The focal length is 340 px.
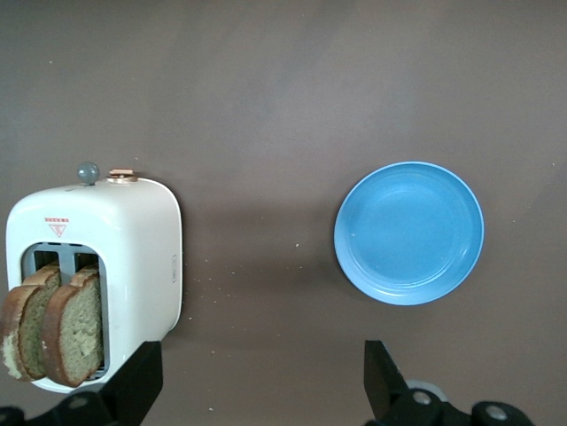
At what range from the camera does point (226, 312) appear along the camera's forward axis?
1.696ft

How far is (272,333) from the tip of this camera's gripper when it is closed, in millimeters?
374

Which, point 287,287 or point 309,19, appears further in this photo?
point 287,287

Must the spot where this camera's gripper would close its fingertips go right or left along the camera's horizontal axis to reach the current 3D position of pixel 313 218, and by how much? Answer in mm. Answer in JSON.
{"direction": "right", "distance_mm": 48}

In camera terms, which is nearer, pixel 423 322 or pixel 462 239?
pixel 462 239

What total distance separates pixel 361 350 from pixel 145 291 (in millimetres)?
327

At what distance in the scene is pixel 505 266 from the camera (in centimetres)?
48.7

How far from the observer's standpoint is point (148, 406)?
134 mm

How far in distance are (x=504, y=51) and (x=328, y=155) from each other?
10.26 inches

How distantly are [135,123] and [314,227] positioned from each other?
0.29 meters

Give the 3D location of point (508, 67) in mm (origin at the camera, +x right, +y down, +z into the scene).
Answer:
(288, -194, 442)

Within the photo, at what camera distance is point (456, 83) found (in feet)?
1.47

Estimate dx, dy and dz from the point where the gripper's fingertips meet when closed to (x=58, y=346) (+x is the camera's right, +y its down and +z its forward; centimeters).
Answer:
(-19.5, 5.5, 14.3)

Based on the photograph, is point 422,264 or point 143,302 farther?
point 422,264

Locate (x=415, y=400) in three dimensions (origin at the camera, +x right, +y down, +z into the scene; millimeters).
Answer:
(39, 55, 102)

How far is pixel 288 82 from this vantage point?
17.97 inches

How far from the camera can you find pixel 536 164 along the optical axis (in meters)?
0.46

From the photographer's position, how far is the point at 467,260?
46.9cm

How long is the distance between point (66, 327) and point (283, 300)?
27.9 cm

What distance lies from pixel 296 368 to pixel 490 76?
1.621ft

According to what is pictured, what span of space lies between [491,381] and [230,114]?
1.813 ft

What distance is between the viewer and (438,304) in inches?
19.73

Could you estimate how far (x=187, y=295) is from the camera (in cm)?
51.4

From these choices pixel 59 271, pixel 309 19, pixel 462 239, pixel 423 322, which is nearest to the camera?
pixel 59 271

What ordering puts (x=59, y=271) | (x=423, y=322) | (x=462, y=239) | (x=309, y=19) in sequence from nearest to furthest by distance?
(x=59, y=271) → (x=309, y=19) → (x=462, y=239) → (x=423, y=322)

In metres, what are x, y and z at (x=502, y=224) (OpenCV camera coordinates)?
(0.303, 0.010, 0.477)

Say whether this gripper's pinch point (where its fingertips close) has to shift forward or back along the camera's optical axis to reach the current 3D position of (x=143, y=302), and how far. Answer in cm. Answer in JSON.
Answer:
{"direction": "forward", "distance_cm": 21.3}
